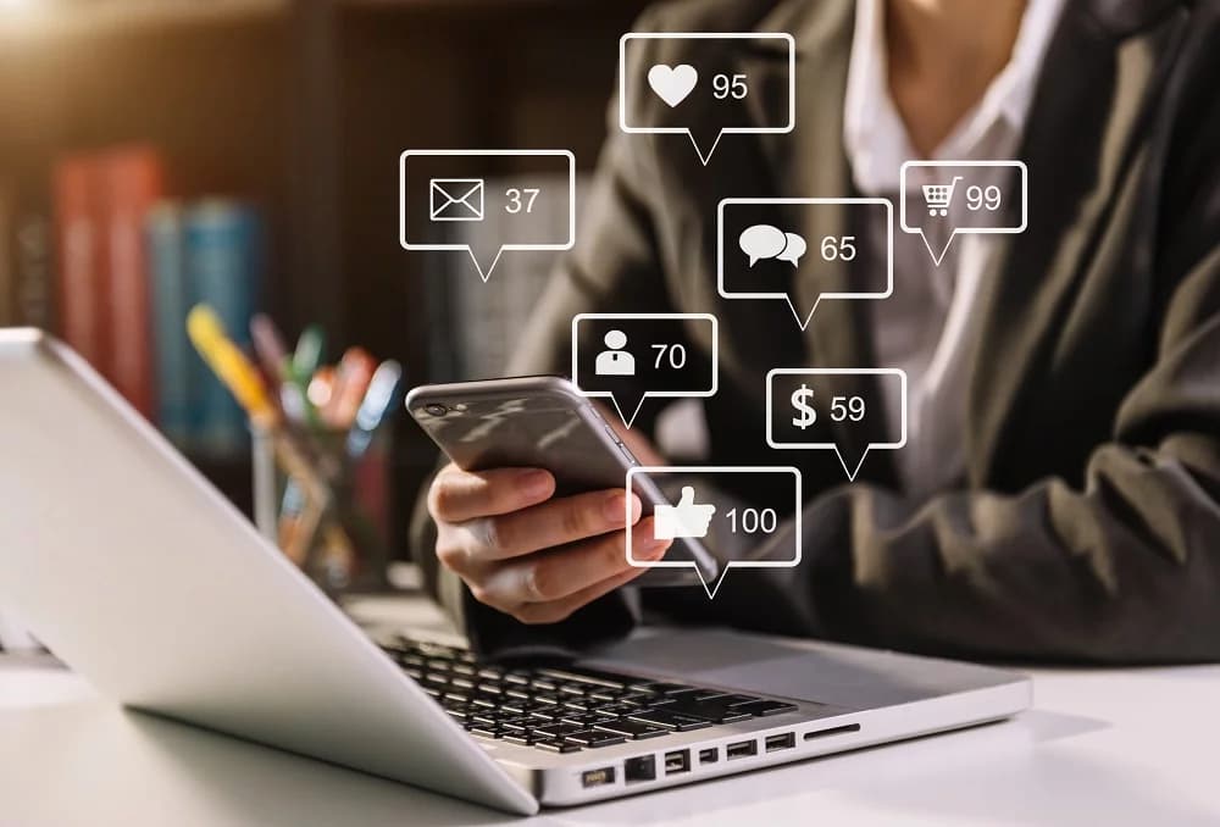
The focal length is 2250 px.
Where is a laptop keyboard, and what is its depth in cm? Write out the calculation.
Location: (566, 700)
Opposite edges: (391, 656), (793, 711)
Size in the image = √((793 - 391)² + (711 - 656)²) = 406 px
True size ≈ 15.6 cm
Distance = focal length · true size / size in the image = 2250 · 15.6 / 406 = 86.5 cm
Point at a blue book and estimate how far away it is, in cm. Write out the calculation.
Location: (233, 305)
Opposite edges: (221, 454), (226, 203)
Size in the image = √((226 - 221)² + (454 - 203)²) = 251 px
True size ≈ 18.2 cm
Distance = focal length · true size / size in the image = 2250 · 18.2 / 251 = 163.1 cm
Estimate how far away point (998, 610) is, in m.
0.984
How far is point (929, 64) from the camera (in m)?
1.021
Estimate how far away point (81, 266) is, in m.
1.671
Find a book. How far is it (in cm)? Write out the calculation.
Location: (128, 268)
Opposite edges: (126, 146), (140, 412)
Size in the image = √((140 - 126)² + (412 - 146)²) = 266 px
True size ≈ 19.5 cm
Distance = focal length · true size / size in the image = 2250 · 19.5 / 266 = 164.9 cm
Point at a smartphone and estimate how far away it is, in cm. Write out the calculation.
Location: (548, 447)
Opposite edges: (421, 386), (719, 564)
Size in the image = √((719 - 421)² + (564 - 386)²) = 347 px
True size ≈ 13.4 cm
Distance = focal length · true size / size in the image = 2250 · 13.4 / 347 = 86.9 cm
